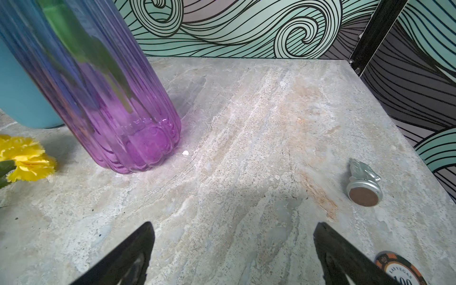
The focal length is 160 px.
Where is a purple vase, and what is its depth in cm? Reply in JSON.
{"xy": [70, 40], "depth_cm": 10.7}
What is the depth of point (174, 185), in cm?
19.7
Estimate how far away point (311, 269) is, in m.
0.15
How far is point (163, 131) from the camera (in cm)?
18.1
